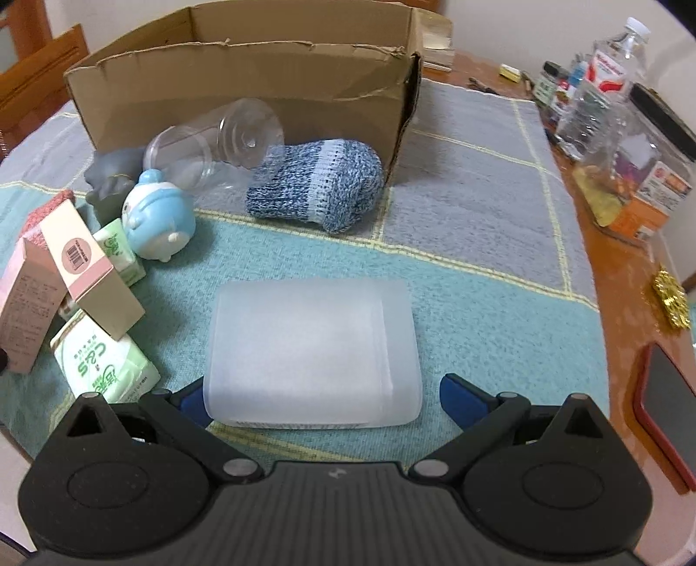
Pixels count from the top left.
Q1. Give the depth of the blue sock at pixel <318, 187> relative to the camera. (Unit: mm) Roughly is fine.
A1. about 172 millimeters

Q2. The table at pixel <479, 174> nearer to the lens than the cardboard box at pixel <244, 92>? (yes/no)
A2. no

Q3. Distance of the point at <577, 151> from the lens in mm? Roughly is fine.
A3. about 290 millimeters

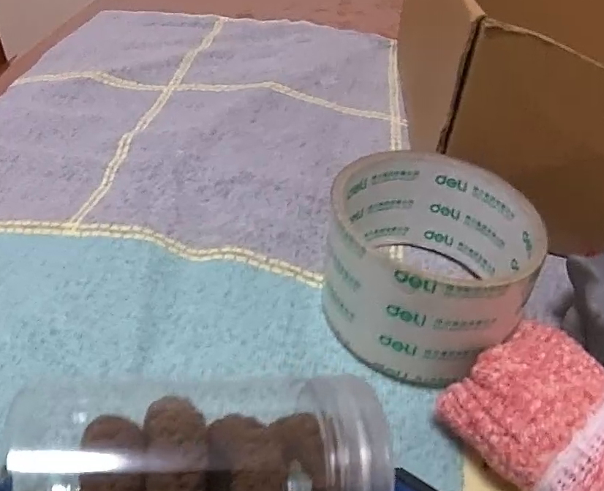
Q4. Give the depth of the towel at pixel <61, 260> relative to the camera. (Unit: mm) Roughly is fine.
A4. about 215 millimeters

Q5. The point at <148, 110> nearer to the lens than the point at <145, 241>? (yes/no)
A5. no

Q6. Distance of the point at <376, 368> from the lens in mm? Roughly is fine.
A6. about 194 millimeters

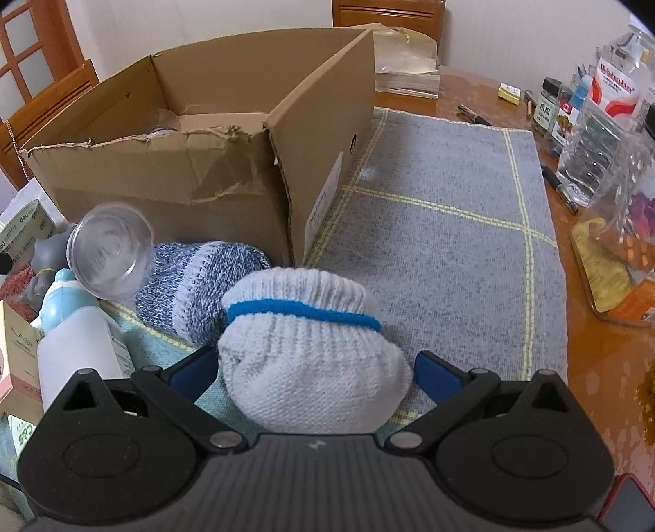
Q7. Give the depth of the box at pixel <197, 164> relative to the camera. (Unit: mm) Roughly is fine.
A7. about 112 millimeters

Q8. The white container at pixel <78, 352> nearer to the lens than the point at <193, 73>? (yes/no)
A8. yes

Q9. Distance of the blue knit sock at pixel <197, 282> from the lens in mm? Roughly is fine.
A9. about 136 millimeters

